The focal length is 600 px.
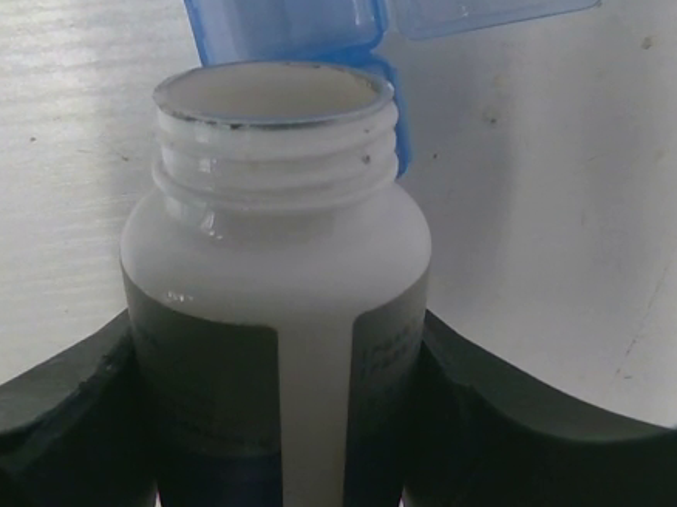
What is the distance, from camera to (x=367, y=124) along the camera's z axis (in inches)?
3.13

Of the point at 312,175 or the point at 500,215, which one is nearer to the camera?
the point at 312,175

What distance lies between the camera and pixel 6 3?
0.133 meters

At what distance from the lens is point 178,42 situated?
0.139m

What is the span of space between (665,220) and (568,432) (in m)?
0.120

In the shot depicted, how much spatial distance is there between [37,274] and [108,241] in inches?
0.93

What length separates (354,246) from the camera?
8.4 centimetres

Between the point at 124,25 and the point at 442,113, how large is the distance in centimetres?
8.0

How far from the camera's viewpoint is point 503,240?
0.166 m

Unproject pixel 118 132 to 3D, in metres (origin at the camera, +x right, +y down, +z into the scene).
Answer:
(-0.056, -0.031, 0.147)

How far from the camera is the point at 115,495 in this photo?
0.288 ft

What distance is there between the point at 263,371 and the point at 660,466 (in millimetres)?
52

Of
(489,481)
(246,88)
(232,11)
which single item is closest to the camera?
(489,481)

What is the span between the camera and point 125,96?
14.4 centimetres

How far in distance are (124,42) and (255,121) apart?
0.084 m

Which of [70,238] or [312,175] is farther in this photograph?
[70,238]

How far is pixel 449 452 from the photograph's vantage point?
88mm

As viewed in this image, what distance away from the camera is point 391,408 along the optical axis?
0.099m

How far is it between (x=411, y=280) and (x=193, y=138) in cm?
3.7

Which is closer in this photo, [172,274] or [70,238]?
[172,274]

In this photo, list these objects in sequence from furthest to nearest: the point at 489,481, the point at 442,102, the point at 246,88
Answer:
the point at 442,102
the point at 246,88
the point at 489,481

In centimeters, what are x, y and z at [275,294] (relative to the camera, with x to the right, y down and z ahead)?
(-0.8, 0.5, 8.0)

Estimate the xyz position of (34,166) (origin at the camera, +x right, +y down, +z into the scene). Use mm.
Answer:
(-79, -23, 149)
